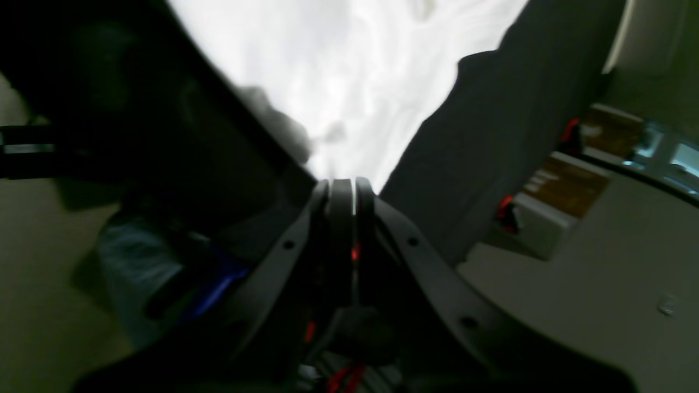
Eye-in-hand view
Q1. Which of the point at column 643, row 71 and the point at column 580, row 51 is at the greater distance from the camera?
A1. point at column 643, row 71

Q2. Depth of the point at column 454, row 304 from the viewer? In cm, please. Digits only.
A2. 6.0

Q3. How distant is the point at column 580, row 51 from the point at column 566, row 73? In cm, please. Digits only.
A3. 3.9

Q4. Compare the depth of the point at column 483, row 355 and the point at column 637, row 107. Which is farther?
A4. point at column 637, row 107

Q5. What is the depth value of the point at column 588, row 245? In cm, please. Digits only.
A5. 160.5

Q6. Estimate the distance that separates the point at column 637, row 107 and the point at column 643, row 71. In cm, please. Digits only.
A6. 8.1

